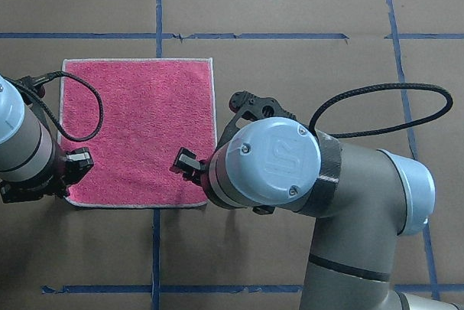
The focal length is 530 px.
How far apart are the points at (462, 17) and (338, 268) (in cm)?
62.3
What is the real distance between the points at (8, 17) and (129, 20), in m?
0.203
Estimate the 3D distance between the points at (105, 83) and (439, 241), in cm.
55.8
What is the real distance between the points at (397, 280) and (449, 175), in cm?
18.5
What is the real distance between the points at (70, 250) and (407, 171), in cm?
48.0
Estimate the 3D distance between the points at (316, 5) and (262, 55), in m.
0.137
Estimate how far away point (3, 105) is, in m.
0.476
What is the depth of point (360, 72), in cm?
88.2
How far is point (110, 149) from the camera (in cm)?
82.4
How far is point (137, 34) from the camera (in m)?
0.898
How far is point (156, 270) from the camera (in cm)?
76.6
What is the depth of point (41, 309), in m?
0.743
